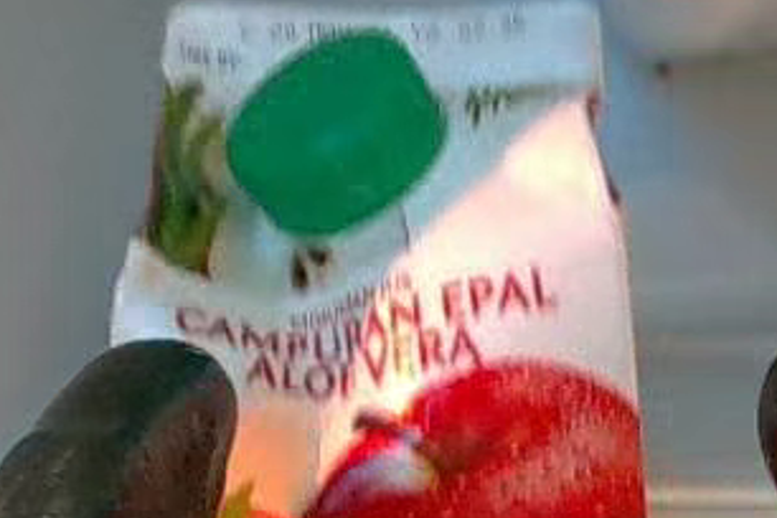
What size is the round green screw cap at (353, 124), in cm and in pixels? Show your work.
Actual size ≈ 2.9 cm
Endpoints: (245, 189), (424, 82)
Size in pixels = √((424 − 245)² + (189 − 82)²) = 209 px
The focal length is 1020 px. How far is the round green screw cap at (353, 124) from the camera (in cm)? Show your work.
Depth = focal length × actual size ÷ size in pixels = 1020 × 2.9 ÷ 209 = 14.2 cm
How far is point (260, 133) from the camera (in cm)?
14.7
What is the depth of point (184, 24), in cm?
16.8
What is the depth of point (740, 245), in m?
0.317
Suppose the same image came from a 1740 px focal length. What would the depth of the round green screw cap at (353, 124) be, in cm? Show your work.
Depth = focal length × actual size ÷ size in pixels = 1740 × 2.9 ÷ 209 = 24.1 cm
